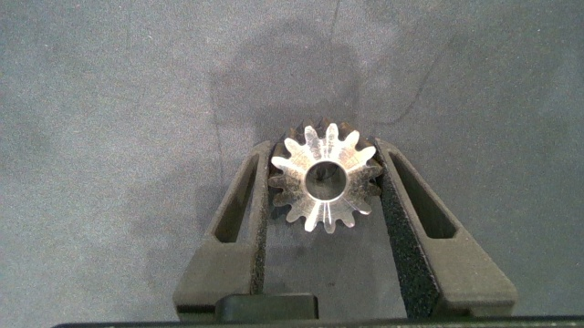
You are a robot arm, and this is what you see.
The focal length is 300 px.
Point [46, 104] sits 124 mm from the camera.
From the viewpoint of this photo, point [421, 65] is 117 mm away.
Point [468, 166] appears at a camera distance of 128 mm.
The straight-line distance between point [115, 56] and point [242, 110] is 55 mm.
Judging by eye, point [430, 135] is 124 mm from the camera.
Point [242, 127] sits 125 mm from the camera.
Point [242, 110] sits 123 mm from the camera.
